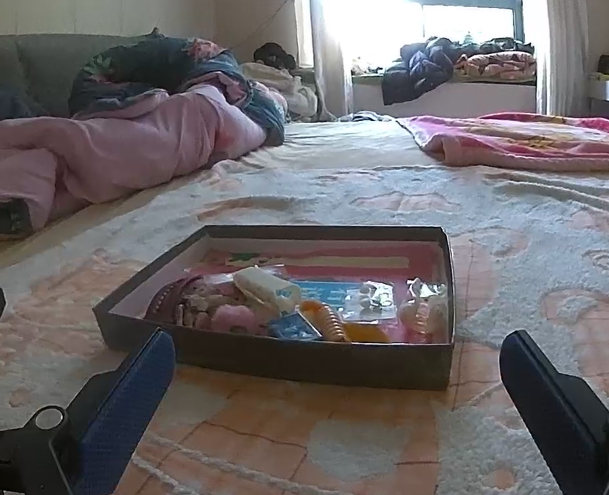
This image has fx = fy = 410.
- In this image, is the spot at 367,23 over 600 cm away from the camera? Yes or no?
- no
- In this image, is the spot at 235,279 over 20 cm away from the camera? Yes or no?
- yes
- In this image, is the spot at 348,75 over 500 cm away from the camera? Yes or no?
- no
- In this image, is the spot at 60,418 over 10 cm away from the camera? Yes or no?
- no
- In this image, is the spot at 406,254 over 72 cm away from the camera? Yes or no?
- no
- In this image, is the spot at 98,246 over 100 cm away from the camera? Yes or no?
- no
